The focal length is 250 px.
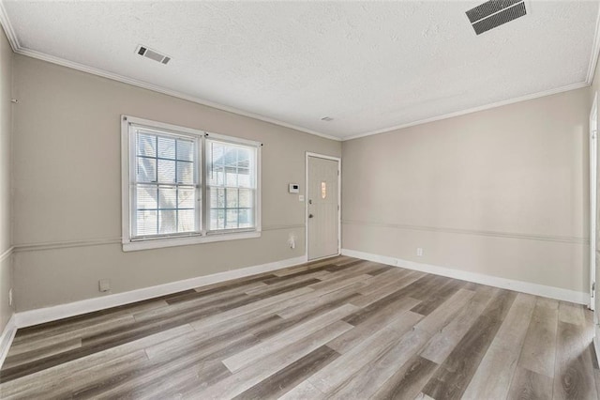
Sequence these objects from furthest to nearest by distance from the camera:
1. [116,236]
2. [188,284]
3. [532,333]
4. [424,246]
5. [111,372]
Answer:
[424,246]
[188,284]
[116,236]
[532,333]
[111,372]

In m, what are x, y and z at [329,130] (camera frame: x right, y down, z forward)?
(0.61, -1.44, 5.23)

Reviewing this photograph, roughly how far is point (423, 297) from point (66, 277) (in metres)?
4.21

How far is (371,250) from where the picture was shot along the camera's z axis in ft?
17.4

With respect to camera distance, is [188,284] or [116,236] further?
[188,284]

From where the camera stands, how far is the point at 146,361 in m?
2.00

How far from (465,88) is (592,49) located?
108 centimetres

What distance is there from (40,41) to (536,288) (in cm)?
630

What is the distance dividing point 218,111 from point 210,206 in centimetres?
146

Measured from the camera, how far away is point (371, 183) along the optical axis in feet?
17.5

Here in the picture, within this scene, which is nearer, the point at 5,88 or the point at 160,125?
the point at 5,88

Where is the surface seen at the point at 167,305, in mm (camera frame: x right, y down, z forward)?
(-1584, 1259, 3029)

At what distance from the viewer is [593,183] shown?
2.89m

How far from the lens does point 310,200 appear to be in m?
5.29

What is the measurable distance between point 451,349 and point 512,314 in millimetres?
1302

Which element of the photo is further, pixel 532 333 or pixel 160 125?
pixel 160 125

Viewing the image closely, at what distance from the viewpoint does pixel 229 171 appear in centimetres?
404

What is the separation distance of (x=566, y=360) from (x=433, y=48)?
2883 mm

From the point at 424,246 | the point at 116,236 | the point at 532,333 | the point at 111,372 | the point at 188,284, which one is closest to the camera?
the point at 111,372

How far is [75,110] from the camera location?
277 centimetres

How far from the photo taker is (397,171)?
4941mm

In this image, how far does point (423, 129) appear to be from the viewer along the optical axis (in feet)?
15.0

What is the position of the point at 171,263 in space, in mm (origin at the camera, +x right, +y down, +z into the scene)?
(-1735, 852, 3414)
